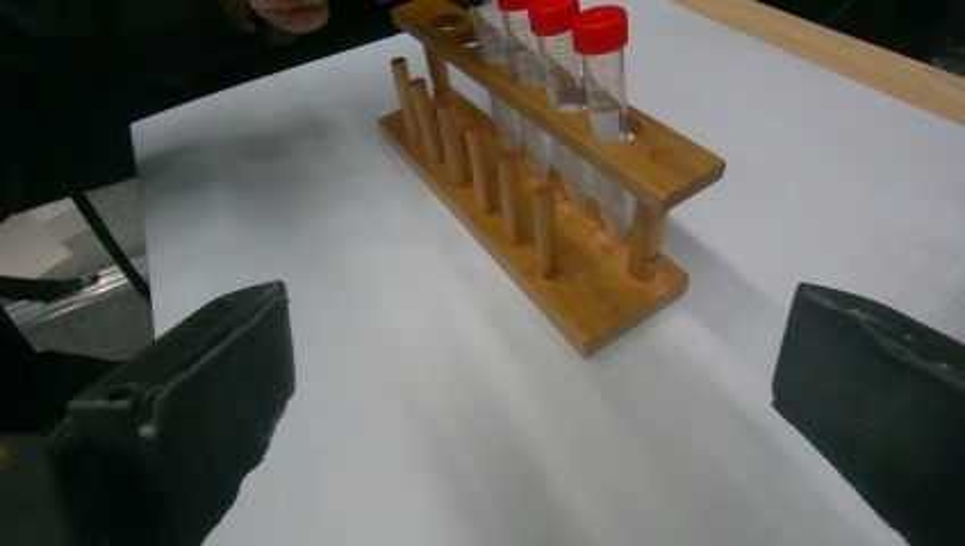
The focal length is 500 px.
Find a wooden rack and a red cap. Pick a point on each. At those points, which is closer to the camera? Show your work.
Wooden rack: pixel (597, 283), depth ≈ 25.1 cm
Red cap: pixel (601, 32), depth ≈ 18.3 cm
Compare the depths: 18.3 < 25.1
Closer: red cap
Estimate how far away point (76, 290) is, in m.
1.24
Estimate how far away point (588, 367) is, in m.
0.24
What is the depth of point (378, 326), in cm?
26.6
